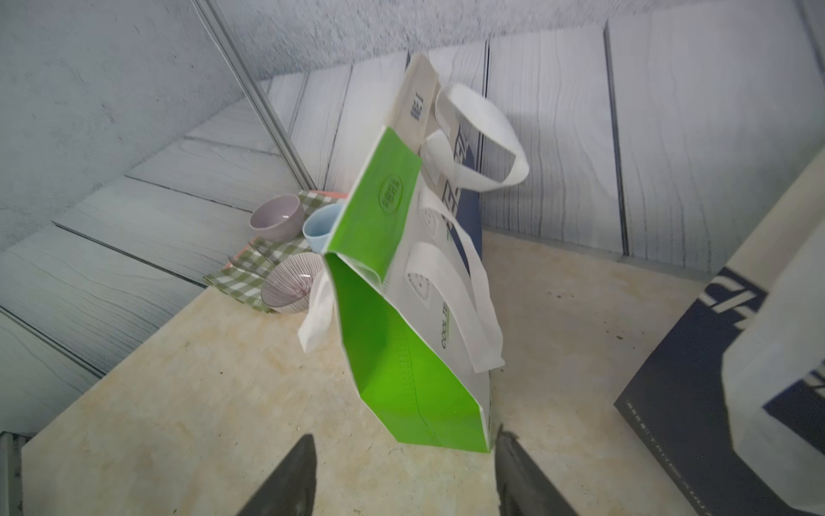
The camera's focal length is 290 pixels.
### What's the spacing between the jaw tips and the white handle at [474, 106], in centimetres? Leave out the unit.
28.7

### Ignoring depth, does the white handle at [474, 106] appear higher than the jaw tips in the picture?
yes

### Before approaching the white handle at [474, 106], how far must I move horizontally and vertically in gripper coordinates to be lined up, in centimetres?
6.3 right, 9.9 up

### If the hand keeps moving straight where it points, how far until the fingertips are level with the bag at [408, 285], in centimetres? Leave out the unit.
6.9

